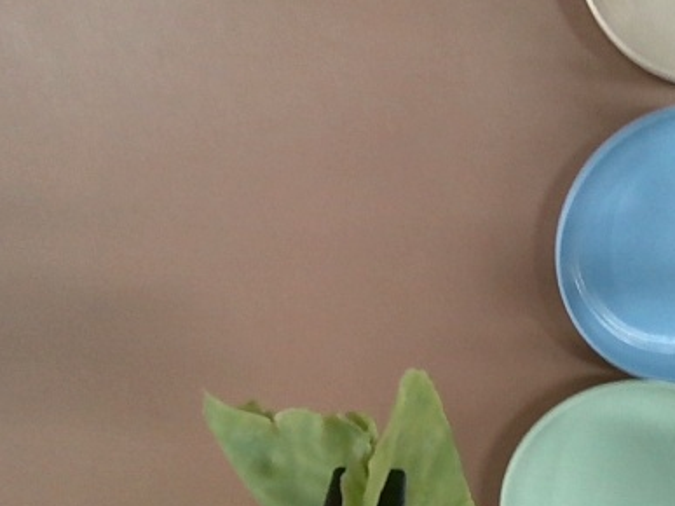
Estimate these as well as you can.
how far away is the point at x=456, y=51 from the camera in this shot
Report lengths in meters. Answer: About 0.46 meters
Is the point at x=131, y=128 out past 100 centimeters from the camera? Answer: Nope
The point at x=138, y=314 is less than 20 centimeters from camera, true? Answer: Nope
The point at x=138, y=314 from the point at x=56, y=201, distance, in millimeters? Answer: About 97 millimeters
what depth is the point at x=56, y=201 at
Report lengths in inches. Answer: About 20 inches
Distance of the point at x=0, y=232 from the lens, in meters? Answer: About 0.50 meters
